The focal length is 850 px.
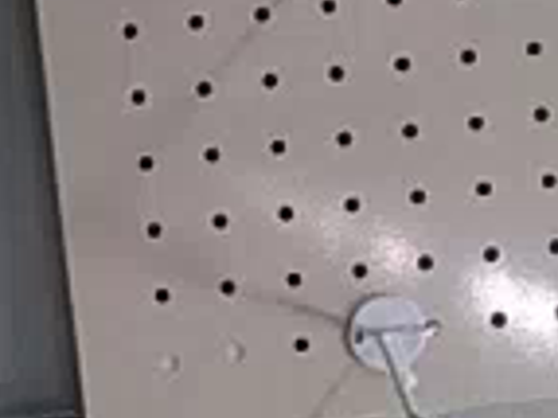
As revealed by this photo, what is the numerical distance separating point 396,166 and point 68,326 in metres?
0.168

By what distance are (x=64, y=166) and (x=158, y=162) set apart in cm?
4.1

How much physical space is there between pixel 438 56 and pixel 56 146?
17.1 centimetres

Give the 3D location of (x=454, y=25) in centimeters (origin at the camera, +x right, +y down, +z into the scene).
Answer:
(7.5, -8.0, 37.7)

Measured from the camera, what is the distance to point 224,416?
0.377 m

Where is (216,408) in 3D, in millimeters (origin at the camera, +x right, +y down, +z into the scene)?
(-29, 87, 377)

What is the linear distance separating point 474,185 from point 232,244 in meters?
0.108

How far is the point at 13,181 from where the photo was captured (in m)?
0.385

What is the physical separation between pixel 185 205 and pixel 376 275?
89 mm

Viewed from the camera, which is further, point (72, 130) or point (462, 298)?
point (462, 298)

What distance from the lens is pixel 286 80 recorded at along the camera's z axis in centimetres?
36.9

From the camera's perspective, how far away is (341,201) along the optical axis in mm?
377

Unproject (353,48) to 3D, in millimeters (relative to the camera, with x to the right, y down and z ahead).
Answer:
(31, -70, 372)

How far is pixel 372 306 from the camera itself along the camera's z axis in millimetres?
381

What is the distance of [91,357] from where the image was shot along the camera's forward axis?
0.368 metres

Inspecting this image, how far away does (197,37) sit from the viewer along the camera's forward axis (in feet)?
1.191

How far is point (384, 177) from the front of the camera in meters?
0.378

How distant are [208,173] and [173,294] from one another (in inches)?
2.18

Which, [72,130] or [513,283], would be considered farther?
[513,283]

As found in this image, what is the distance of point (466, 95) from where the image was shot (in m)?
0.380
